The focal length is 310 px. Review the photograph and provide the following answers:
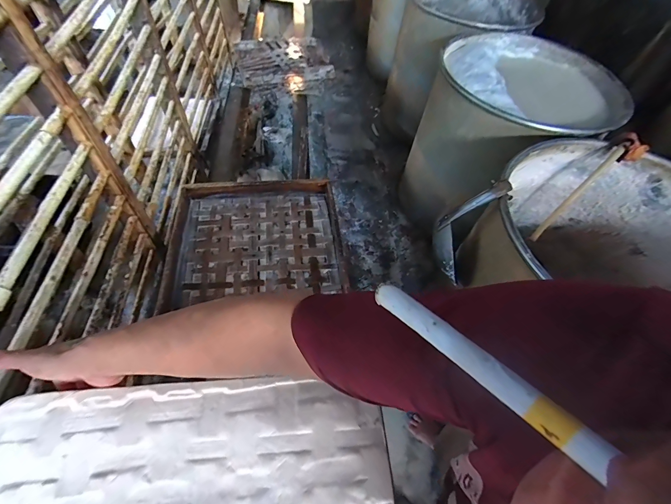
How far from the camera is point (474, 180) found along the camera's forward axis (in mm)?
1346

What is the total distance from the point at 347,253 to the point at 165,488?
4.588 feet

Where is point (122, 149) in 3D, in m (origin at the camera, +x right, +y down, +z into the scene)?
(-1.084, -0.519, 1.593)

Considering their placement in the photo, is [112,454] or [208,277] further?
[208,277]

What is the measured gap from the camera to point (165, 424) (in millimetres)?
395

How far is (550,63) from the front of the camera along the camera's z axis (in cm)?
151.6

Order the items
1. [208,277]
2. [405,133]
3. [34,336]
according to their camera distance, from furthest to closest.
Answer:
[405,133]
[208,277]
[34,336]

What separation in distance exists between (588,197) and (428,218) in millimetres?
641

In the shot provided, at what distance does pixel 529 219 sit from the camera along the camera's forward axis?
139.8cm

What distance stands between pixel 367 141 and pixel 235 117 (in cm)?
107.7

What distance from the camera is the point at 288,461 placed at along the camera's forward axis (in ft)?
1.253

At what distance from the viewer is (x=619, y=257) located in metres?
1.324

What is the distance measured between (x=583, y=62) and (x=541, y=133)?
0.562 metres

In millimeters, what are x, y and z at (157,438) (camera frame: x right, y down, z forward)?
(-220, 229, 386)

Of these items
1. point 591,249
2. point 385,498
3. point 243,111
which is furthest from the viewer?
point 243,111

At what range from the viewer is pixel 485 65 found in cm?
130.9

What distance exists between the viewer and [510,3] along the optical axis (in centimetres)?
182.0

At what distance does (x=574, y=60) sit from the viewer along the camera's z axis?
4.471ft

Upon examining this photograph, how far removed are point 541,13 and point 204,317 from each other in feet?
7.751

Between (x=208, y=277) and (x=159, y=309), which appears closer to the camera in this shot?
(x=159, y=309)

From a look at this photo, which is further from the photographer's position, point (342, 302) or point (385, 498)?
point (385, 498)

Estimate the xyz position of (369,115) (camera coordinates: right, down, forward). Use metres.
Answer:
(0.258, -1.030, 2.363)

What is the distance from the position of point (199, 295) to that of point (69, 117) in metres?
0.543
